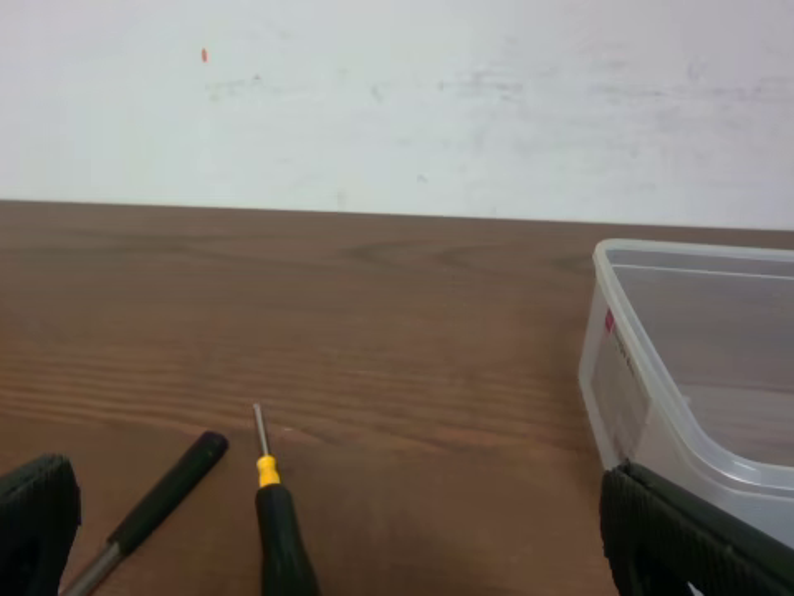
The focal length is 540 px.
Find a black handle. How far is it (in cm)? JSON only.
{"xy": [207, 449], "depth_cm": 30.7}
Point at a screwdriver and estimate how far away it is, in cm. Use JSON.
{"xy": [280, 570], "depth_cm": 24.2}
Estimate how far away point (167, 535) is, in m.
0.27
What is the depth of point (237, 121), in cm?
56.3
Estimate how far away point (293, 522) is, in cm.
26.6
